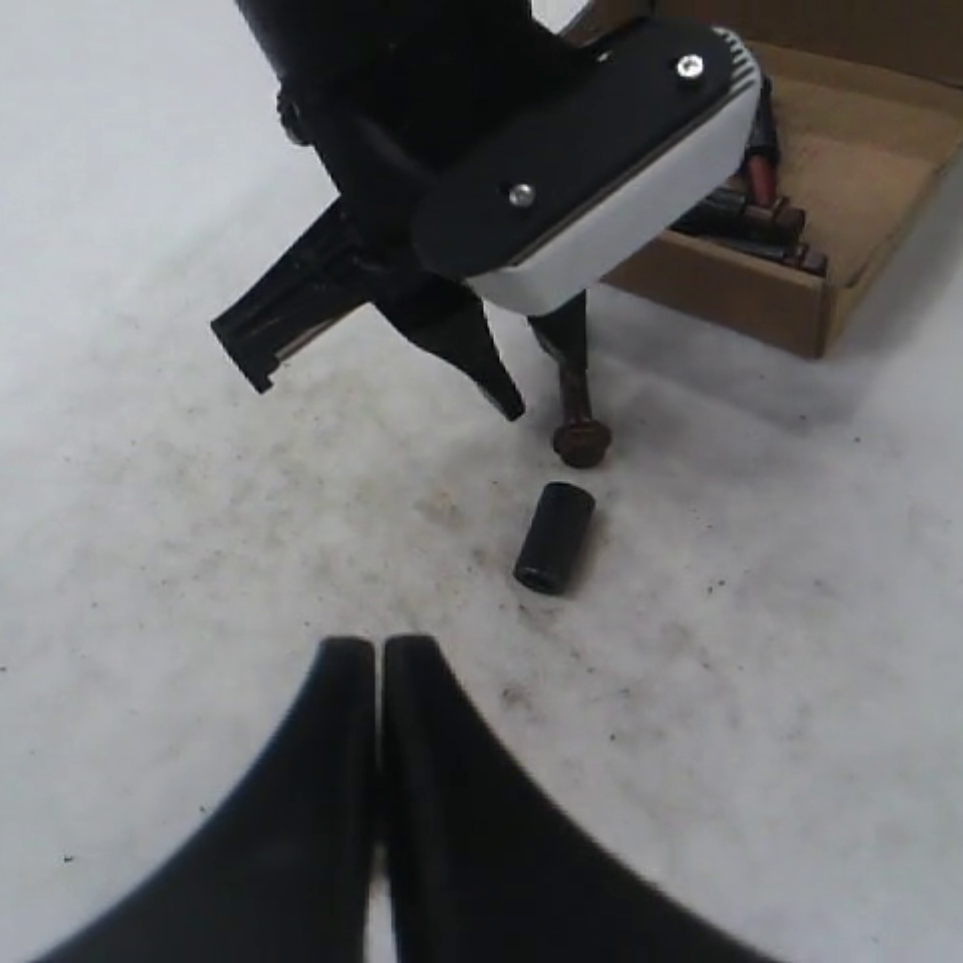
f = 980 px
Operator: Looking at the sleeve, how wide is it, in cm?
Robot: 1.9 cm.
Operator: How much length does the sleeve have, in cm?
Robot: 3.7 cm.
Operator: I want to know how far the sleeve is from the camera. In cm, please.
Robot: 32.0 cm.
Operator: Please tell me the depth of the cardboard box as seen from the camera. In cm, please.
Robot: 34.5 cm.
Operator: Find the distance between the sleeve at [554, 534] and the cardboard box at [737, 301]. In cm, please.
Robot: 10.7 cm.
